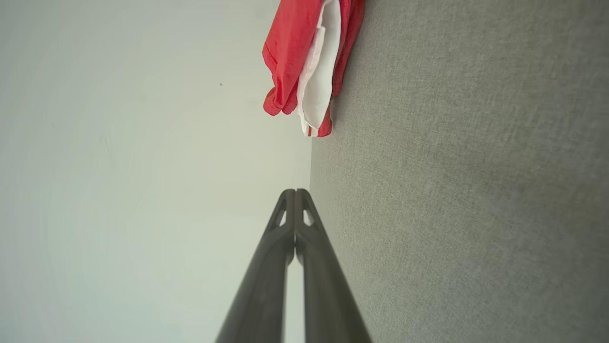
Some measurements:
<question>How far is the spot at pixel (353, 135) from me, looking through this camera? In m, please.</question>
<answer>0.256 metres.</answer>
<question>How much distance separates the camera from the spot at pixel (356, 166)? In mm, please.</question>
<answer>About 250 millimetres from the camera.</answer>
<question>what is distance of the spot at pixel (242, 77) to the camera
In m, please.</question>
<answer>I'd estimate 0.564 metres.</answer>
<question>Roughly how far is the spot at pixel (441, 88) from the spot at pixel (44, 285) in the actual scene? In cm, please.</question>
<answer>It's about 108.2 centimetres.</answer>
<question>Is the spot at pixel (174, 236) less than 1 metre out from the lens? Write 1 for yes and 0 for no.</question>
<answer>1</answer>
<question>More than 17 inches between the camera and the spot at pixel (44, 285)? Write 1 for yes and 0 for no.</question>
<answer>1</answer>
